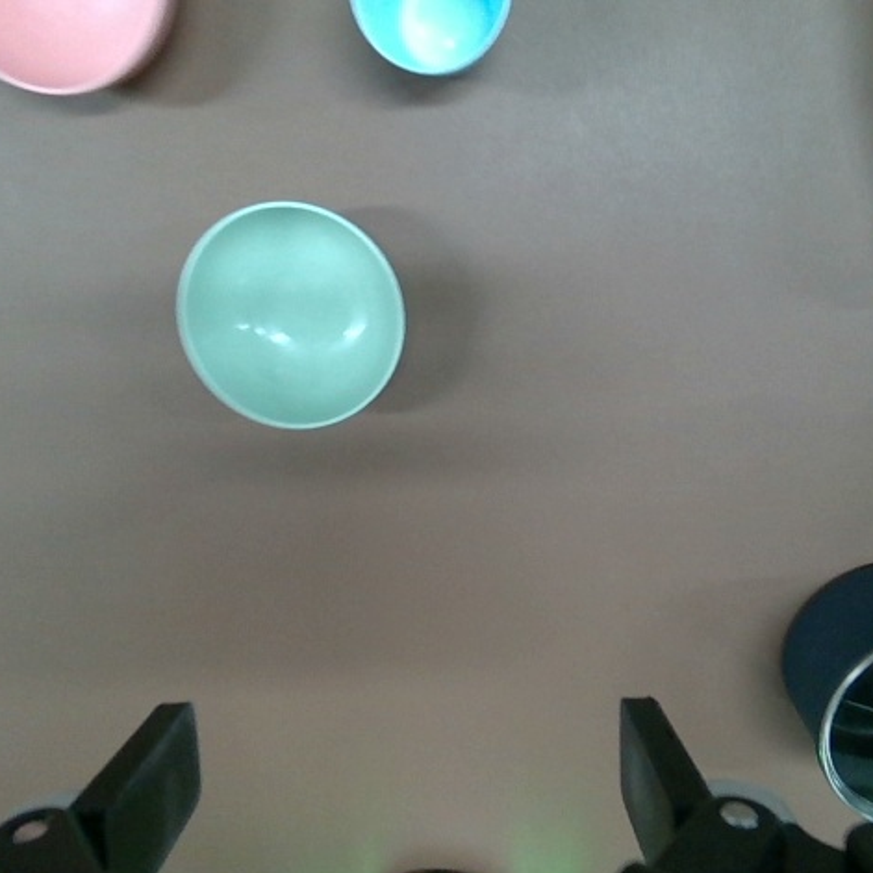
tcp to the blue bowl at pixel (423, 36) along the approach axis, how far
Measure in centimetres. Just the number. 28.5
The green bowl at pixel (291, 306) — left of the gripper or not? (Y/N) Y
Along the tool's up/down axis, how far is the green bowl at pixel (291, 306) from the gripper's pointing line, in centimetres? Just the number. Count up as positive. +11.6
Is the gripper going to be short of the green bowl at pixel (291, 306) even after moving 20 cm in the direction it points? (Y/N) Y
